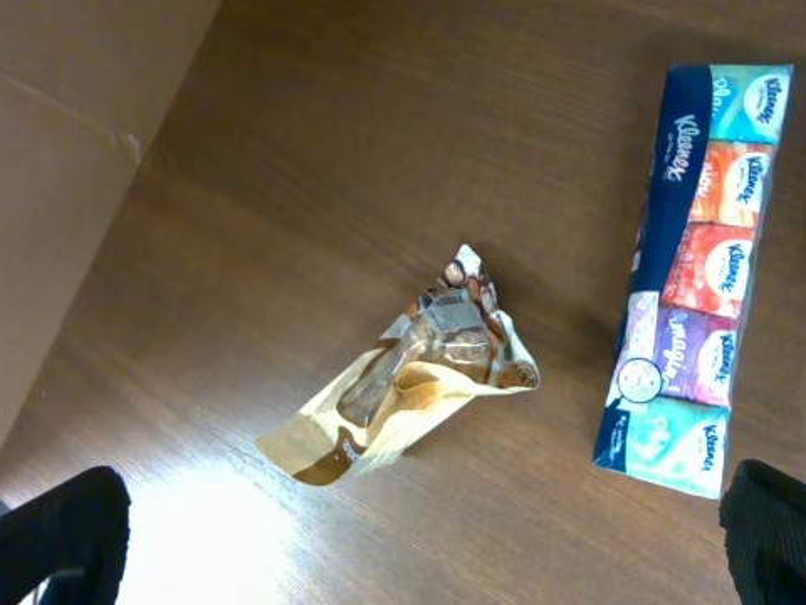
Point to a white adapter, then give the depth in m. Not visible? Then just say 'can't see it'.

can't see it

Is a Kleenex tissue multipack visible?

Yes.

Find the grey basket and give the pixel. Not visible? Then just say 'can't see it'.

can't see it

